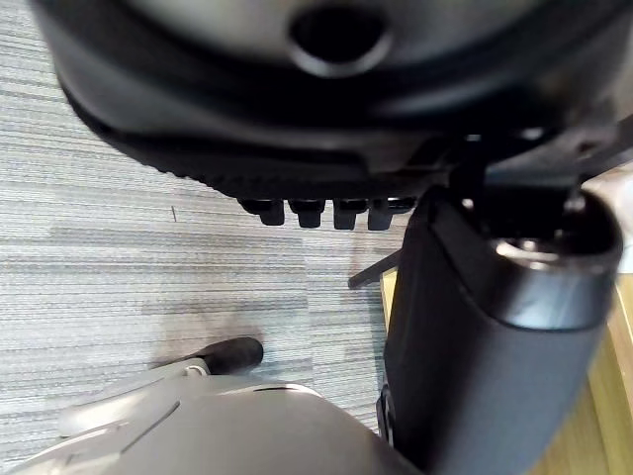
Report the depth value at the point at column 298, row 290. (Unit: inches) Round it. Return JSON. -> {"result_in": 23}
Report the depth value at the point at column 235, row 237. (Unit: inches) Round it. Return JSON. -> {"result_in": 22}
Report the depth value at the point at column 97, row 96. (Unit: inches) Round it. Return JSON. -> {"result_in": 2}
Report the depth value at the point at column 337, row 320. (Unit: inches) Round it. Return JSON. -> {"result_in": 23}
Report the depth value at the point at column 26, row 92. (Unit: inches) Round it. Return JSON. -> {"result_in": 20}
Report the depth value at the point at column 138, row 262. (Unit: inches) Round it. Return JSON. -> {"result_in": 20}
